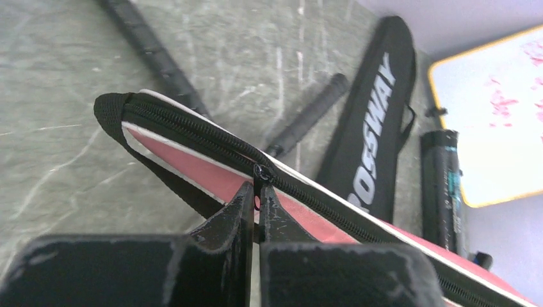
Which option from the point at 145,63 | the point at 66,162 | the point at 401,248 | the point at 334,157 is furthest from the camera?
the point at 334,157

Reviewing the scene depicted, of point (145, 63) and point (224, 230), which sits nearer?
point (224, 230)

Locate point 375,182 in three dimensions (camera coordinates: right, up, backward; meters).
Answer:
(0.175, -0.046, -0.461)

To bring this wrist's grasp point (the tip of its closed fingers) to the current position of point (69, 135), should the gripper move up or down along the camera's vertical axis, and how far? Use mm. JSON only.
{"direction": "up", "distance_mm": 34}

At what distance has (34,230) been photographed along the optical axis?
0.676 ft

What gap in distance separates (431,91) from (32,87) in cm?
73.5

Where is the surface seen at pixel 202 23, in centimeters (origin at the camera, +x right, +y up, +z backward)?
(-7.8, 15.0, -31.1)

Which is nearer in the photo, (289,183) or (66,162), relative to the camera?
(289,183)

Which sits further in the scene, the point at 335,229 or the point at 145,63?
the point at 145,63

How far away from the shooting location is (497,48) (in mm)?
579

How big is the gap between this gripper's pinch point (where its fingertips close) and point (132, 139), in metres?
0.079

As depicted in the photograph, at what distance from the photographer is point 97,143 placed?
237 millimetres

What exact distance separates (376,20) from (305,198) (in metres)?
0.524

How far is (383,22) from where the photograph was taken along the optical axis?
1.748ft

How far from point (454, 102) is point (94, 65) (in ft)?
2.229

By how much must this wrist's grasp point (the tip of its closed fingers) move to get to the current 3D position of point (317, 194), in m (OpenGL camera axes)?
(0.032, -0.004, -0.004)

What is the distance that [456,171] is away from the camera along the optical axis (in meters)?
0.542

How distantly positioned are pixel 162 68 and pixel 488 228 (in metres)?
0.864

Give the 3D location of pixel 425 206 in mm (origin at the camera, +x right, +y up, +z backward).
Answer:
(316, -106, -561)

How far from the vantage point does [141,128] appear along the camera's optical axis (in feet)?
0.500

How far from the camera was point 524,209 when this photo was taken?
0.672m

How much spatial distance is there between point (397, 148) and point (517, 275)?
491 mm

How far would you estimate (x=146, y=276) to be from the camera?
31 mm

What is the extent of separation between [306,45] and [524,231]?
71.1 centimetres

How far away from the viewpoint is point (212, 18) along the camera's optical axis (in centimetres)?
32.1

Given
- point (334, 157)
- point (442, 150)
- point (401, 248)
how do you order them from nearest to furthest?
1. point (401, 248)
2. point (334, 157)
3. point (442, 150)

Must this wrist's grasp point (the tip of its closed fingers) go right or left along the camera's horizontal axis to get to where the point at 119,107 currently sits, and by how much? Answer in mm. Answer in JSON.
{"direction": "left", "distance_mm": 78}
